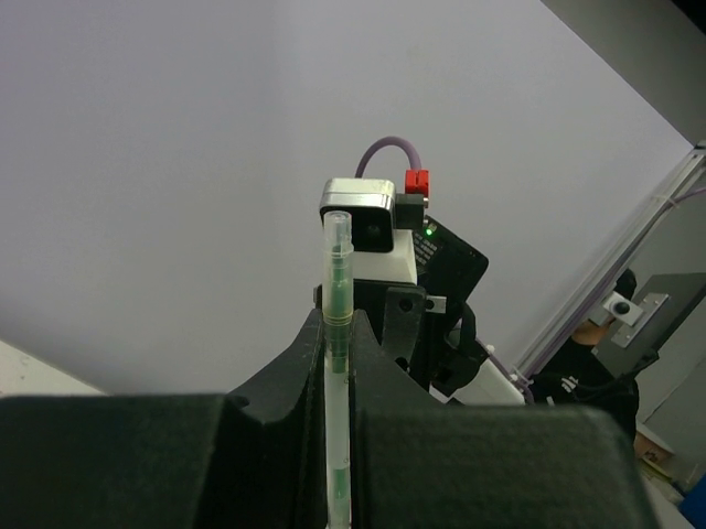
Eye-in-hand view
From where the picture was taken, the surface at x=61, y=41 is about 635mm away.
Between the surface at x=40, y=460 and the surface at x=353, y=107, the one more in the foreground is the surface at x=40, y=460.
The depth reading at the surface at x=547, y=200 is 732mm.
